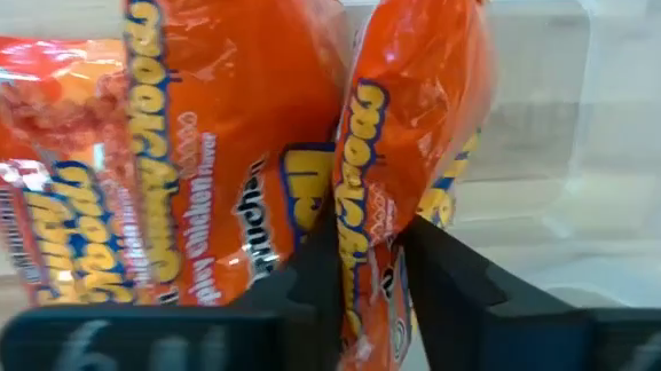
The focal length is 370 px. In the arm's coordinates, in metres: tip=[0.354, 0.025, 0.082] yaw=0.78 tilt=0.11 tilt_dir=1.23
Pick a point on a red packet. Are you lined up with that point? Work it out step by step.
Red packet: pixel (407, 131)
Going straight down, the gripper lands at: (380, 232)
Gap right in the picture ≈ 0.000 m
Gap up in the picture ≈ 0.035 m
Picture right, in the arm's axes = (cos(yaw), sin(yaw)) = (cos(0.78), sin(0.78)) = (0.711, 0.703)
Picture up, in the arm's axes = (-sin(yaw), cos(yaw)) = (-0.703, 0.711)
Move = gap right × picture right + gap up × picture up = 0.000 × (0.711, 0.703) + 0.035 × (-0.703, 0.711) = (-0.025, 0.025) m
Target = tip + move = (0.354, 0.025) + (-0.025, 0.025) = (0.329, 0.050) m
Distance to move = √((-0.025)² + 0.025²) = 0.035 m
Lined up (within 0.02 m)? 0.035 ≥ 0.02, so no
